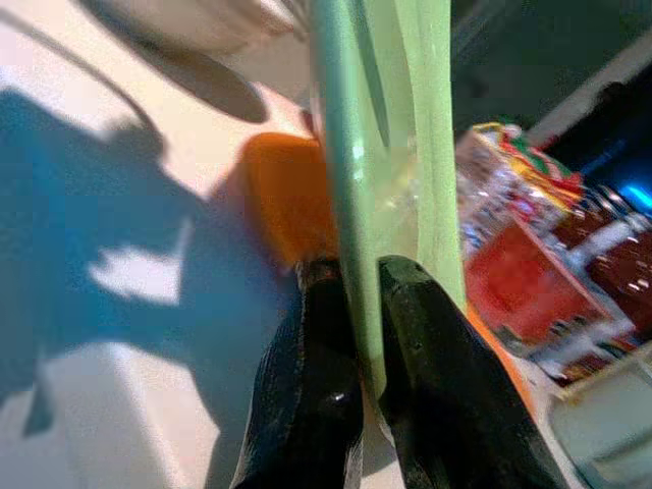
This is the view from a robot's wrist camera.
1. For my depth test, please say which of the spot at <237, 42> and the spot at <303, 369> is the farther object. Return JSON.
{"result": "spot at <237, 42>"}
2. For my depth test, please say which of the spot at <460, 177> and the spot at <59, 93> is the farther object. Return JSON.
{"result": "spot at <460, 177>"}
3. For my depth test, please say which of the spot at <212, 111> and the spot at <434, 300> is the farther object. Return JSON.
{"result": "spot at <212, 111>"}
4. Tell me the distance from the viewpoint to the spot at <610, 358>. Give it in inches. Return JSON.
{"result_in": 16.2}
